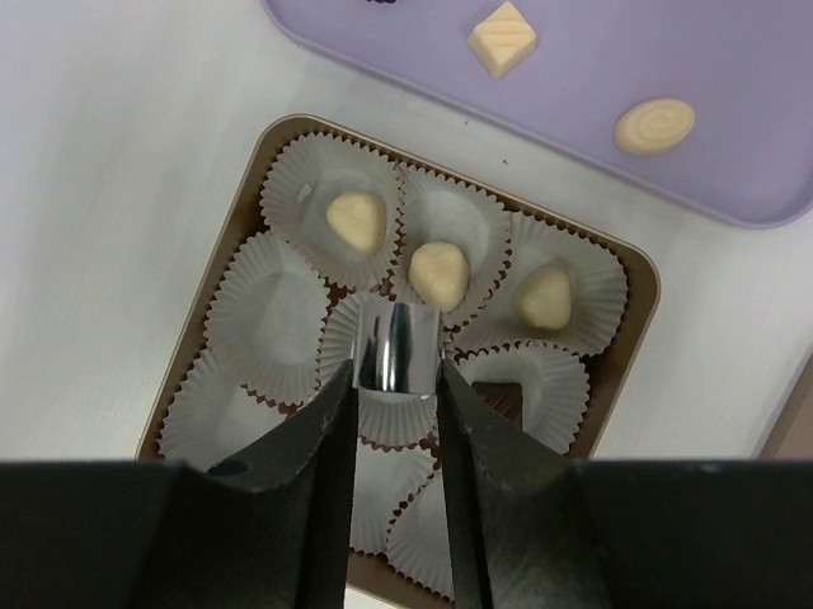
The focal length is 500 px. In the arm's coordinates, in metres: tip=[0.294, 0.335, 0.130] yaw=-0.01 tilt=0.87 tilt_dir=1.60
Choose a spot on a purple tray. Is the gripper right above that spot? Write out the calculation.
Purple tray: pixel (734, 57)
Going straight down, the gripper lands at: (397, 375)
Offset right in the image ≈ 0.169 m
Offset up in the image ≈ 0.149 m
Image right, in the arm's axes = (cos(yaw), sin(yaw)) = (cos(-0.01), sin(-0.01)) = (1.000, -0.010)
Image up, in the arm's axes = (-sin(yaw), cos(yaw)) = (0.010, 1.000)
Move = offset right * image right + offset up * image up = 0.169 * (1.000, -0.010) + 0.149 * (0.010, 1.000) = (0.170, 0.147) m
Goal = tip + move = (0.294, 0.335) + (0.170, 0.147) = (0.464, 0.482) m
Length of the move = sqrt(0.170^2 + 0.147^2) = 0.225 m
Lined up (within 0.02 m)? 0.225 >= 0.02, so no
